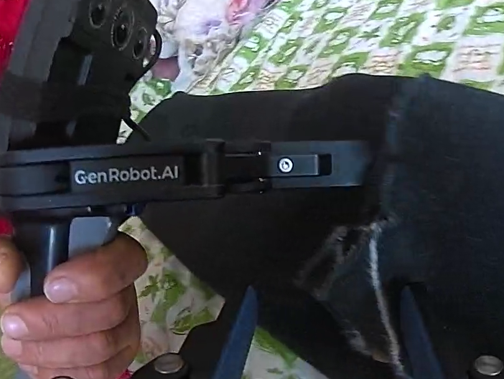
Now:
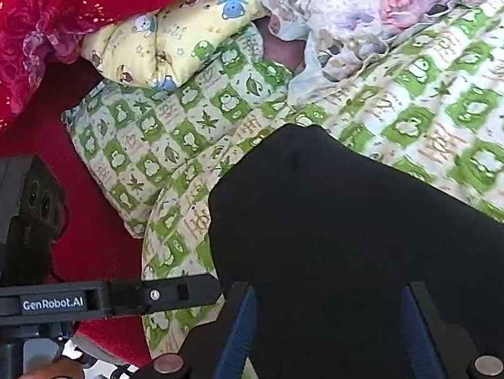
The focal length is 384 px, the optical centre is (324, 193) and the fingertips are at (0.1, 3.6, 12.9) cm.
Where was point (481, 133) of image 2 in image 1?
[291, 63]
